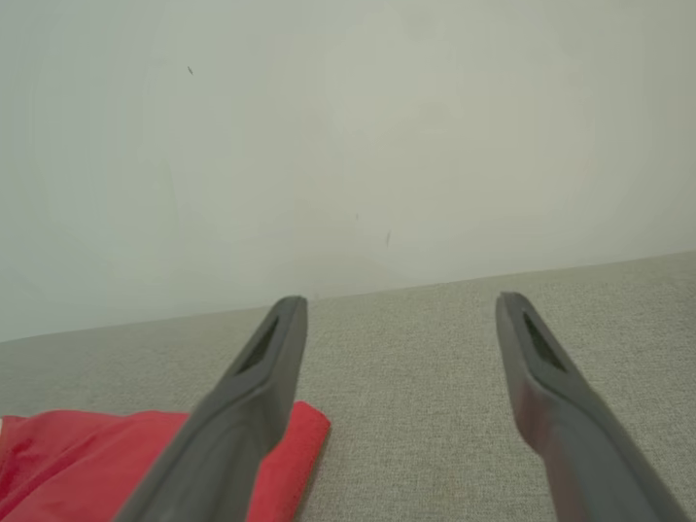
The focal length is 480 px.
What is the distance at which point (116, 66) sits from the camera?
62.6 centimetres

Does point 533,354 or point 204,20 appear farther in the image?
point 204,20

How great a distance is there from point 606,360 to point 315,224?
0.43 m

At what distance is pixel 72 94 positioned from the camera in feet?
2.15

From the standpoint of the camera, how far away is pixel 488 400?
0.897ft

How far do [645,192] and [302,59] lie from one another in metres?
0.42

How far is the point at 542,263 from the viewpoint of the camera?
57.3 cm

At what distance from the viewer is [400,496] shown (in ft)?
0.75

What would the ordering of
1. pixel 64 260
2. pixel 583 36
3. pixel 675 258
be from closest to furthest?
pixel 675 258
pixel 583 36
pixel 64 260

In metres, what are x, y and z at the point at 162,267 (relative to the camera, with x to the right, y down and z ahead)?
(-0.259, 0.011, 0.721)

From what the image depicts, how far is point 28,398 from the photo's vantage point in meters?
0.44

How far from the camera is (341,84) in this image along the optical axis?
0.56m

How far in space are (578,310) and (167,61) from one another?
0.54 meters

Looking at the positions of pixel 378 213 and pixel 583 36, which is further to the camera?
pixel 378 213

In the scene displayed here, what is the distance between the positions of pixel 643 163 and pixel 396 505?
0.47 m

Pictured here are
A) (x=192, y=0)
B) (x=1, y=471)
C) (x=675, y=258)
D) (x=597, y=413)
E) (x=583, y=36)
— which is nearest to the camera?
(x=597, y=413)

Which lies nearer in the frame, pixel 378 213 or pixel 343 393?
pixel 343 393

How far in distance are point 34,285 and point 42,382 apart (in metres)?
0.39

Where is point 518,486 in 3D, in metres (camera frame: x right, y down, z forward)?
(0.082, 0.109, 0.216)

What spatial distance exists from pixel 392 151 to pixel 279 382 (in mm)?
513

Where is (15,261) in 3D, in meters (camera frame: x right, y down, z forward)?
(-0.494, 0.002, 0.784)

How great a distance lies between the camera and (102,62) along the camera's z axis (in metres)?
0.63

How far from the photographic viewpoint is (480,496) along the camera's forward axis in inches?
8.53
